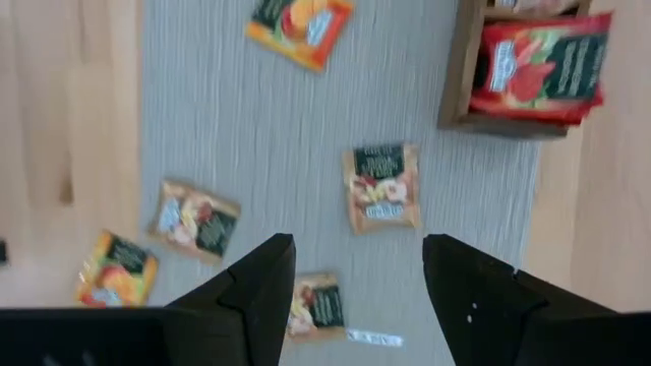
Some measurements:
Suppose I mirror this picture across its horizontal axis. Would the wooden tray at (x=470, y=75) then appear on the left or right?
Right
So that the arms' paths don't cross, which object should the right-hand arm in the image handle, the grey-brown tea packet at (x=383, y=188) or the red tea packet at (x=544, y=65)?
The red tea packet
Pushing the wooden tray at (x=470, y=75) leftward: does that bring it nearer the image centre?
Yes
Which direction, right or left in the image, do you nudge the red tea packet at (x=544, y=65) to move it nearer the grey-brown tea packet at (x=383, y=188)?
Left
